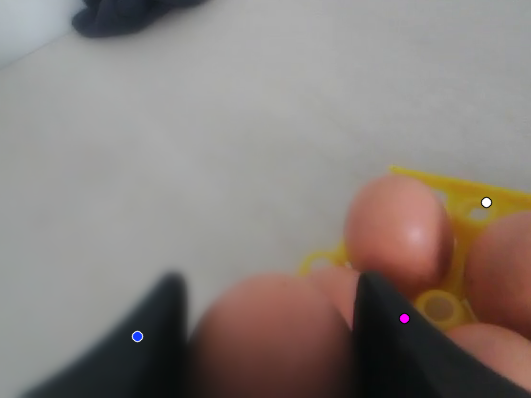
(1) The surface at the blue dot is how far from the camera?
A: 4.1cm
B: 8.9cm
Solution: B
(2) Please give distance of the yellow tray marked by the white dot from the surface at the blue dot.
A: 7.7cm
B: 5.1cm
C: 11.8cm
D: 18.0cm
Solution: D
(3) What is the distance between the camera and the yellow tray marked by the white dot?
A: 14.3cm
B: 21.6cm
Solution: B
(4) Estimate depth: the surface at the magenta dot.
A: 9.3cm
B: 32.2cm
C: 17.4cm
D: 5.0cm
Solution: A
